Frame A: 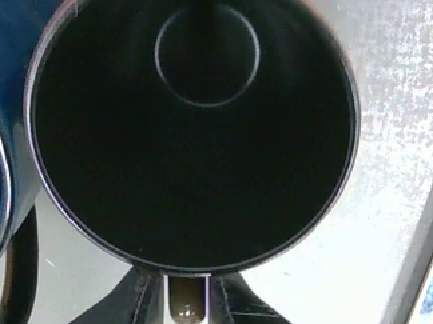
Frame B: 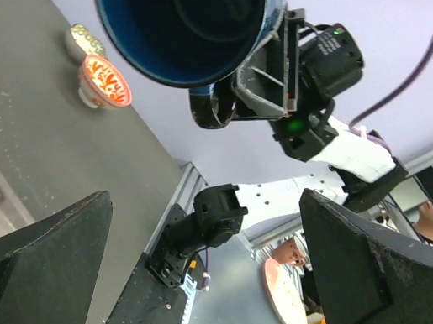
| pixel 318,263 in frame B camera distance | 12.6 cm. |
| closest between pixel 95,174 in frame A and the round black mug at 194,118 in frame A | Pixel 95,174 in frame A. |
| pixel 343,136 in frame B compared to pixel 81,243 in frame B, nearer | Pixel 81,243 in frame B. |
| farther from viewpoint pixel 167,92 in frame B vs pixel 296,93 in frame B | Pixel 167,92 in frame B. |
